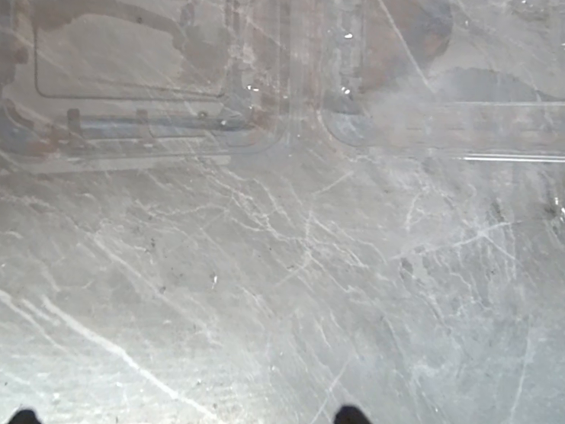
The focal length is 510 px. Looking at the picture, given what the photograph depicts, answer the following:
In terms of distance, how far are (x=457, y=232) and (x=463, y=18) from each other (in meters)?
0.084

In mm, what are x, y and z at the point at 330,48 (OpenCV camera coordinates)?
(17, -59, 195)

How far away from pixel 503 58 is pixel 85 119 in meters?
0.180

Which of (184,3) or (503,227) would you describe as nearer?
(184,3)

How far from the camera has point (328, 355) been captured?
0.214 metres

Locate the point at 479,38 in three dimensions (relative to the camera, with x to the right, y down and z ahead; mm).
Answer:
(81, -70, 227)

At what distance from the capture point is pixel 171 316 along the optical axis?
18.0 cm

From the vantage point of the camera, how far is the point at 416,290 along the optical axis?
0.231 m

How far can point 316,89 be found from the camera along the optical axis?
0.194 metres

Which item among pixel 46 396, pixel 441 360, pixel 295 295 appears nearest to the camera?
pixel 46 396

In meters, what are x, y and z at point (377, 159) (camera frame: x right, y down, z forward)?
(0.035, -0.021, 0.212)

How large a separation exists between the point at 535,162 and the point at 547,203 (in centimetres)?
2.0

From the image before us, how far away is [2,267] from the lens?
151mm

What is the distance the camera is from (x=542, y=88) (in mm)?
248

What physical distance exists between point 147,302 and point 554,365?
0.201 meters

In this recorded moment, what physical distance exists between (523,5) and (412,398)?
165 millimetres

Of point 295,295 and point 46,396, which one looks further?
point 295,295

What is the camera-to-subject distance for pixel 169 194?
17.3cm

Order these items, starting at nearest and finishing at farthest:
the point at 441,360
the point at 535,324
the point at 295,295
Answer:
the point at 295,295 < the point at 441,360 < the point at 535,324

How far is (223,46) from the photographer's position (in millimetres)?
174

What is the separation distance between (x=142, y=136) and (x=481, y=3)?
155mm

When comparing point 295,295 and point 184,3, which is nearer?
point 184,3

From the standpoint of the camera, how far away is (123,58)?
158 millimetres
